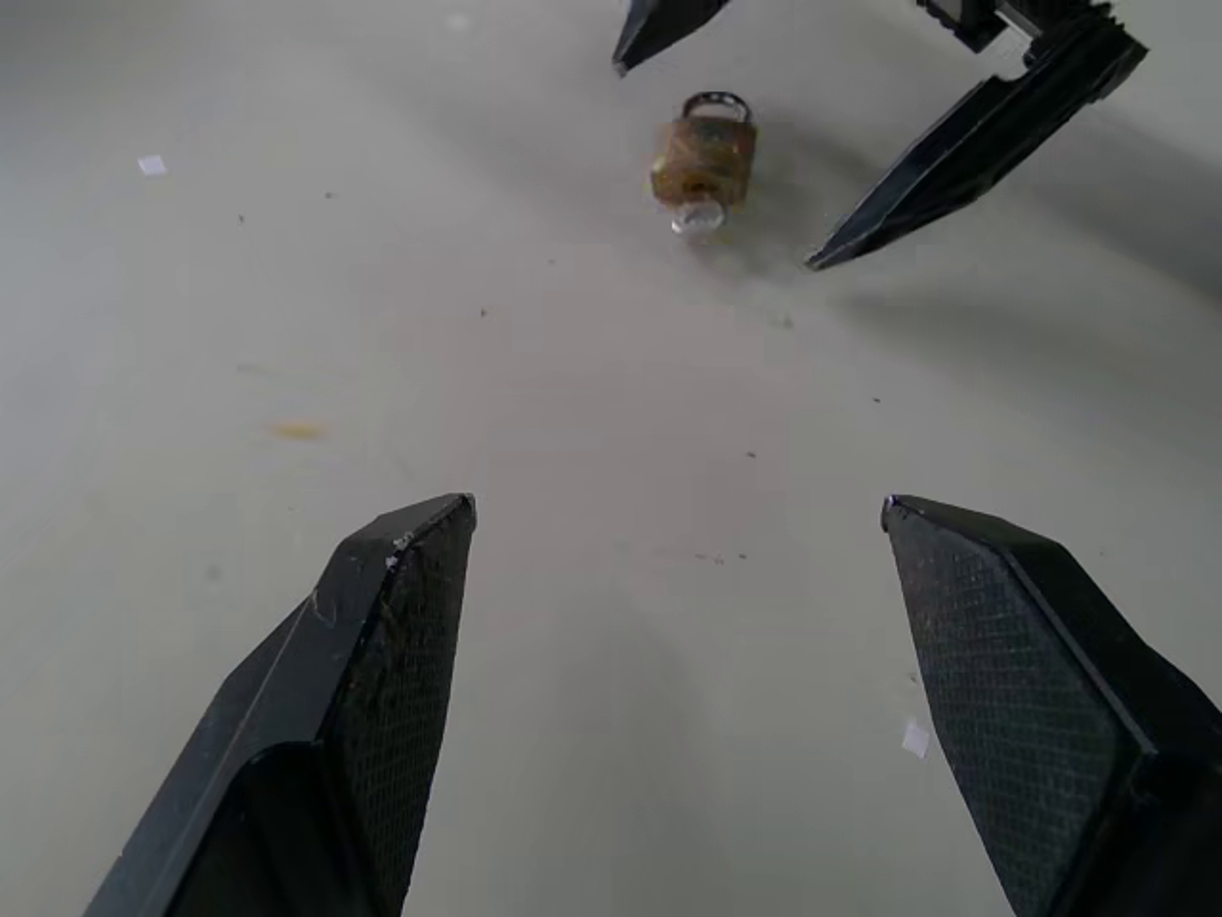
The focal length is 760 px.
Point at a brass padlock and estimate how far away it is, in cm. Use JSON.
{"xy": [701, 157], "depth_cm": 19.2}
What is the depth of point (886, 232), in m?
0.18
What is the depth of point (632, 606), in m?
0.13
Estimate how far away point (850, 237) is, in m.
0.18
